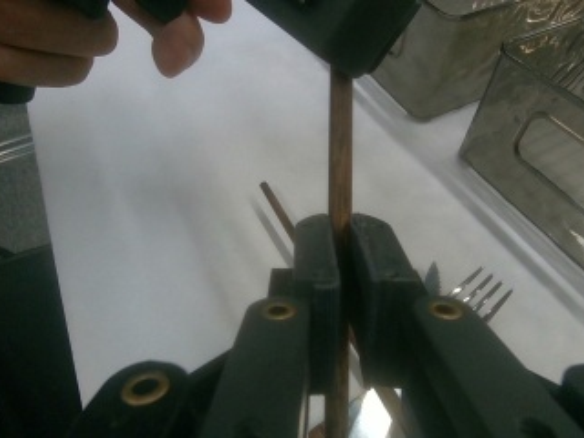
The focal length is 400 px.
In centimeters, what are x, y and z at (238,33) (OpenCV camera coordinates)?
(-4.6, -16.0, 34.4)

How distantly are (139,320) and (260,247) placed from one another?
70 millimetres

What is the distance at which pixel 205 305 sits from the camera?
19.8cm

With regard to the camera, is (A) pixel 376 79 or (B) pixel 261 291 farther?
(A) pixel 376 79

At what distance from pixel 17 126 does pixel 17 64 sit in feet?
4.257

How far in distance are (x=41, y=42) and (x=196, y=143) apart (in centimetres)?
12.1

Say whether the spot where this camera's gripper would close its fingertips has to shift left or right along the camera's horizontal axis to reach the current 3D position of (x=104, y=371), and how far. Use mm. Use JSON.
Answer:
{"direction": "left", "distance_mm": 96}

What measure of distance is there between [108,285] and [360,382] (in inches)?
5.25

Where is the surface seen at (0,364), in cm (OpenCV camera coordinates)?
(-18.0, 9.0, 25.0)

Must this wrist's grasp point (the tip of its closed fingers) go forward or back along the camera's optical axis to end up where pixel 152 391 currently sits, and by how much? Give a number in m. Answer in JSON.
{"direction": "back", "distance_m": 0.056}

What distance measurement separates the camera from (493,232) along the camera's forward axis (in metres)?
0.223

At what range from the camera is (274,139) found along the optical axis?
0.268m

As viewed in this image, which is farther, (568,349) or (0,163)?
(0,163)

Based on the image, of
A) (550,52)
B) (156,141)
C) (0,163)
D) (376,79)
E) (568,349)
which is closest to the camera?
(568,349)

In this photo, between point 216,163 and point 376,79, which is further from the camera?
point 376,79

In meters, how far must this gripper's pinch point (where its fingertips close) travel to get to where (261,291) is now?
0.099

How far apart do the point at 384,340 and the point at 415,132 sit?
0.225 meters

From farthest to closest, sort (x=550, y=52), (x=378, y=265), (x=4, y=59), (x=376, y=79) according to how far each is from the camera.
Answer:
(x=376, y=79), (x=550, y=52), (x=4, y=59), (x=378, y=265)

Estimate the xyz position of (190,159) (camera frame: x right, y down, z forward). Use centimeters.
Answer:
(-6.5, -3.8, 25.7)

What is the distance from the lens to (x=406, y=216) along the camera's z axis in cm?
23.0

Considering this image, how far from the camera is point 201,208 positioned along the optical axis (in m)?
0.234

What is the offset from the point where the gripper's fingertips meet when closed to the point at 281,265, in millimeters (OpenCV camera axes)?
(-17, 18, 98)

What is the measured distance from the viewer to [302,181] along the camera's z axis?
0.806ft

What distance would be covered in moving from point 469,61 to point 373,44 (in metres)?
0.191

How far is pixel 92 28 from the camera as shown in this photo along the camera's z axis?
15.9cm

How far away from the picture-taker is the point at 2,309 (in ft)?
0.959

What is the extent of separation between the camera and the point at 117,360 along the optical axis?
183 millimetres
